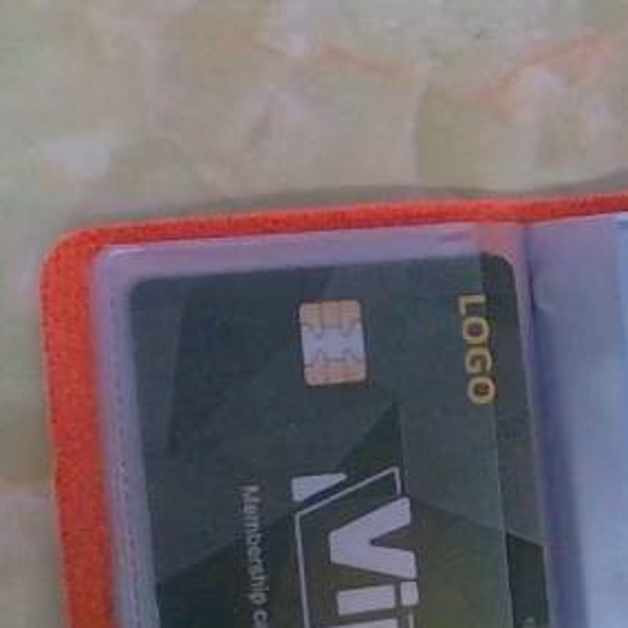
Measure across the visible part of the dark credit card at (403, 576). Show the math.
Real span ≈ 5.4 cm
Opposite edges: (158, 599), (544, 564)
Span in pixels = √((544 − 158)² + (599 − 564)²) = 388 px
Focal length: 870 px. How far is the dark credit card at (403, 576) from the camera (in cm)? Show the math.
Distance from the camera = focal length × real span / span in pixels = 870 × 5.4 / 388 = 12.1 cm
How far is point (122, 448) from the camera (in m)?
0.114
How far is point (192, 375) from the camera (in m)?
0.114
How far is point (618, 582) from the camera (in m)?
0.123
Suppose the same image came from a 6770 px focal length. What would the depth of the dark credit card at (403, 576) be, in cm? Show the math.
Distance from the camera = focal length × real span / span in pixels = 6770 × 5.4 / 388 = 94.2 cm
